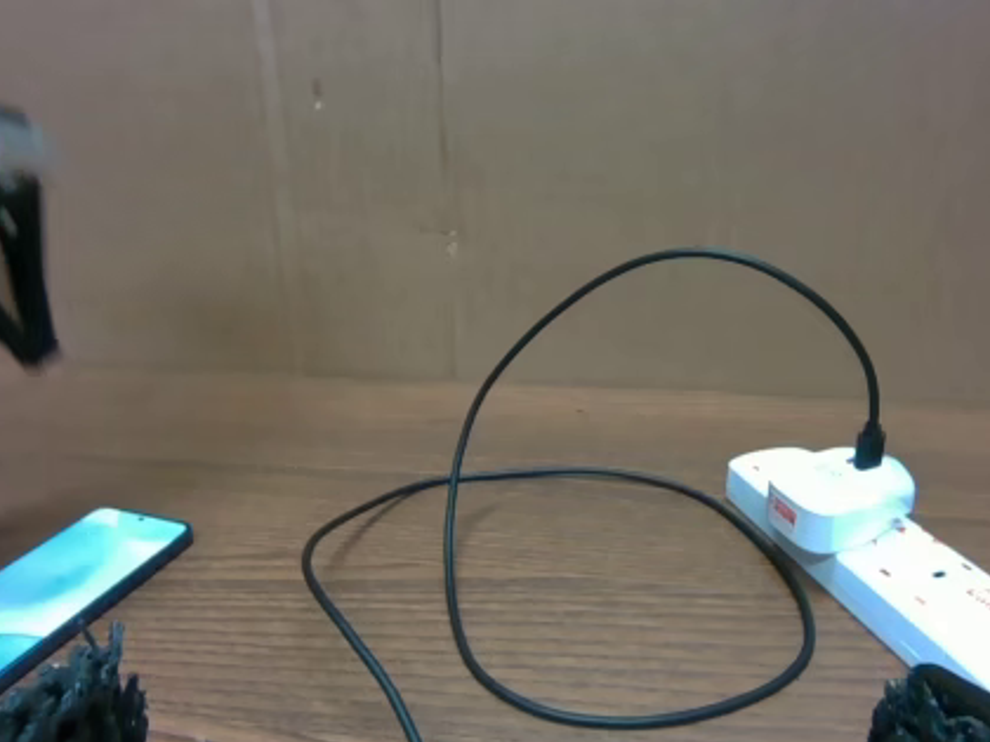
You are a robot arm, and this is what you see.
**Along the gripper's forward direction, how far do the fingertips have left to the white power strip? [cm] Answer in JSON.**
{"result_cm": 20.5}

**How should I move, left or right, to get my gripper in line with the white power strip? Answer in JSON.**
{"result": "right"}

